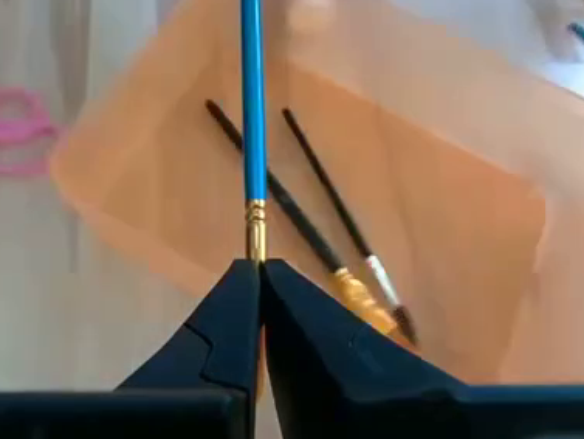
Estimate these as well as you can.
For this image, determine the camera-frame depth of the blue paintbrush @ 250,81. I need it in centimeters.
~13.9 centimeters.
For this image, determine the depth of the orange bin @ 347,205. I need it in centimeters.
~30.7 centimeters.
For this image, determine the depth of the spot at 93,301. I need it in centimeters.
~25.2 centimeters.
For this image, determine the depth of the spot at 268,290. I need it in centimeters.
~9.2 centimeters.
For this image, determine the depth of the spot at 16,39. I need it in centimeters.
~30.0 centimeters.
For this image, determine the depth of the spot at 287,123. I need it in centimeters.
~32.0 centimeters.
